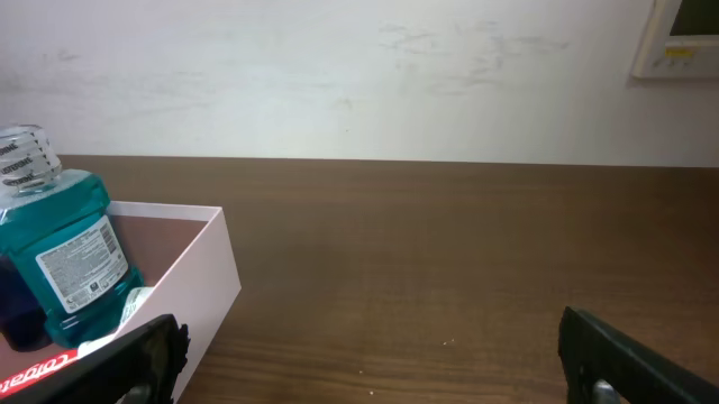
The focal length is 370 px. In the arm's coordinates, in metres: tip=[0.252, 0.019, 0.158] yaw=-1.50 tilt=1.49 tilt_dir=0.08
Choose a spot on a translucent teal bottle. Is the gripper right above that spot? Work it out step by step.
Translucent teal bottle: at (61, 247)
Spot straight below the gripper: below the picture
Gap right in the picture ~ -0.216 m
Gap up in the picture ~ 0.144 m
Picture right, in the arm's axes = (cos(yaw), sin(yaw)) = (cos(-1.50), sin(-1.50)) = (0.071, -0.997)
Picture up, in the arm's axes = (-sin(yaw), cos(yaw)) = (0.997, 0.071)
Move = gap right * picture right + gap up * picture up = -0.216 * (0.071, -0.997) + 0.144 * (0.997, 0.071) = (0.128, 0.226) m
Goal = tip + move = (0.252, 0.019) + (0.128, 0.226) = (0.380, 0.245) m
Distance to move = sqrt(0.128**2 + 0.226**2) = 0.260 m
Lined up (within 0.02 m)? 0.260 >= 0.02, so no
